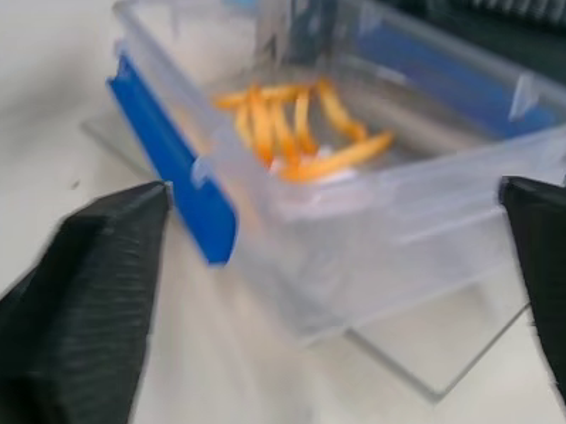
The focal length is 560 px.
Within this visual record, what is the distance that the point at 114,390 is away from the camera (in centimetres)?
7.3

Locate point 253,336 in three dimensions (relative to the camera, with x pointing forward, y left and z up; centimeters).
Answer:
(24.7, 1.3, -5.3)

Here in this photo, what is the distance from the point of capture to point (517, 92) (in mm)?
269

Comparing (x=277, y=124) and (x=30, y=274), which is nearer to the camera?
(x=30, y=274)

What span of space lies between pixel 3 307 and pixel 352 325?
19.2cm

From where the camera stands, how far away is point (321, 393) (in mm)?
223

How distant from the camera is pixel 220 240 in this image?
21.2 centimetres

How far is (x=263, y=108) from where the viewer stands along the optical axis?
319 millimetres

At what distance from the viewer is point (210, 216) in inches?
8.50

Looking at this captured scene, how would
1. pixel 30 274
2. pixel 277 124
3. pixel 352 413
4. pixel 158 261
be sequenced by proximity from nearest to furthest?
pixel 30 274 → pixel 158 261 → pixel 352 413 → pixel 277 124

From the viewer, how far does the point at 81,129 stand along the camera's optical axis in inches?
15.25

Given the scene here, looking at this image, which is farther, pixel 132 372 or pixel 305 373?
pixel 305 373

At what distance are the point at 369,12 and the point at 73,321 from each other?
0.34 metres

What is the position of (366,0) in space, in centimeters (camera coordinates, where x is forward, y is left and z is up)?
(36.2, -5.6, 14.1)

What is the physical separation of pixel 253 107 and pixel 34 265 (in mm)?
259

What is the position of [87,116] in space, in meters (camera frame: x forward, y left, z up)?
(0.402, 0.140, 0.068)

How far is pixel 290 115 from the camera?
33.2 centimetres

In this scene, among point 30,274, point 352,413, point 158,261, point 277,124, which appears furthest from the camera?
point 277,124

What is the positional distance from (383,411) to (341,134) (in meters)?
0.17

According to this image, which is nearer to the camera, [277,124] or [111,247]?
[111,247]

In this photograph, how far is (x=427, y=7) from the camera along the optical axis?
1.617 feet

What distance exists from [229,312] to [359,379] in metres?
0.07

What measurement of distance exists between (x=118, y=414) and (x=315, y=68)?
35.7 cm
